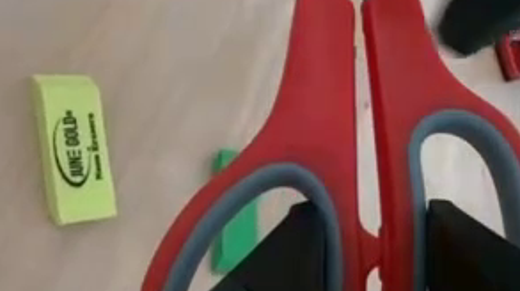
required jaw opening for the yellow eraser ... 0.02 meters
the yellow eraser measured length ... 0.05 meters
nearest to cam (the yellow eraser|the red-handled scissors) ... The red-handled scissors
